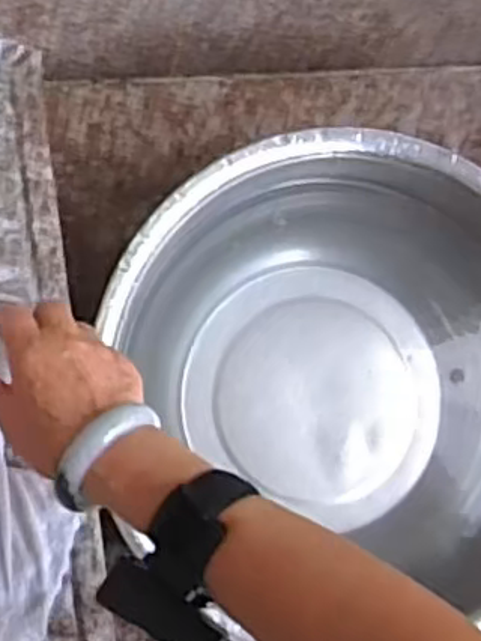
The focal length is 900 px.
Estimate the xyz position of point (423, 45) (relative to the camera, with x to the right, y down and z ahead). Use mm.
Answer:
(145, -218, 748)

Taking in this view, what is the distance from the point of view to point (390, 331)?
71.4 centimetres

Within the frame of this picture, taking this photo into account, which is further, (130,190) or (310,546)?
(130,190)

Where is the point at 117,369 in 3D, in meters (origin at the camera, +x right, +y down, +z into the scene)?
(-0.070, 0.028, 0.511)

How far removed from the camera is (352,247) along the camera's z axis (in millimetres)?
699

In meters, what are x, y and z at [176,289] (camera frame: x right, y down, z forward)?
(-0.048, -0.022, 0.668)

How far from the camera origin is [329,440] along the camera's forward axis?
71.7 cm

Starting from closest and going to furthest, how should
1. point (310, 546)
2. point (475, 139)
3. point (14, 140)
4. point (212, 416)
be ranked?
point (310, 546), point (14, 140), point (212, 416), point (475, 139)

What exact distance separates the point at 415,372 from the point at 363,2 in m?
0.28

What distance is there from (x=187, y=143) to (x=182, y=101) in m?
0.04

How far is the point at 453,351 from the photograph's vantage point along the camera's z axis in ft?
2.35

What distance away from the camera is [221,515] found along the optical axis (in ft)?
1.41

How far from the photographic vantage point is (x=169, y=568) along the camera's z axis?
45.1 centimetres

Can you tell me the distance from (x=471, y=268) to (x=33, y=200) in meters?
0.33

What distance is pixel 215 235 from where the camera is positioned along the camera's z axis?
655 mm

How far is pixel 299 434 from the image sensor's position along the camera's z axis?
71.3 centimetres

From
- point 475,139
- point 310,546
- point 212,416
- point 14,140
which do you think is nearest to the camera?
point 310,546

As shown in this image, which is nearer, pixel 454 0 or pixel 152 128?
pixel 454 0

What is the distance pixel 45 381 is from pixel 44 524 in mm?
111

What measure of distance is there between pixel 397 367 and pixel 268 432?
0.11 metres

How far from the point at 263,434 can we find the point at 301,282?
123mm

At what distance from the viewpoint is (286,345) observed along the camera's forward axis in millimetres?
711

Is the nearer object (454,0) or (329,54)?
(454,0)
